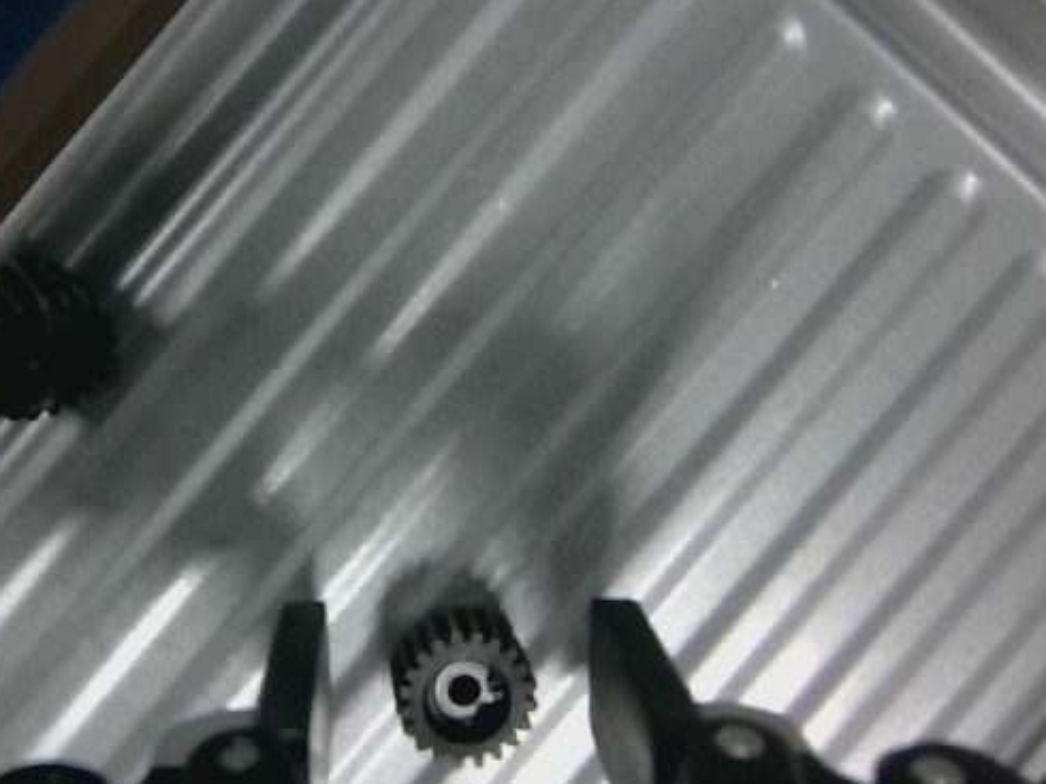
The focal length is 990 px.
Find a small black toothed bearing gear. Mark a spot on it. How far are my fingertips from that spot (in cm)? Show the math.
Where the fingertips would meet: at (457, 659), depth: about 16.0 cm
Small black toothed bearing gear: at (462, 669), depth: about 15.6 cm
Forward = object depth - fingertip depth = 15.6 - 16.0 = -0.4 cm
Right of the fingertips: about 0.0 cm
Down from the fingertips: about 0.0 cm
Straight-line distance = sqrt(forward^2 + right^2 + down^2) = sqrt((-0.4)^2 + 0.0^2 + 0.0^2) = 0.4 cm
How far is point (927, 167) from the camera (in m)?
0.162
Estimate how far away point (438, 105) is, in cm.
15.9
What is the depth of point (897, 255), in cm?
16.3
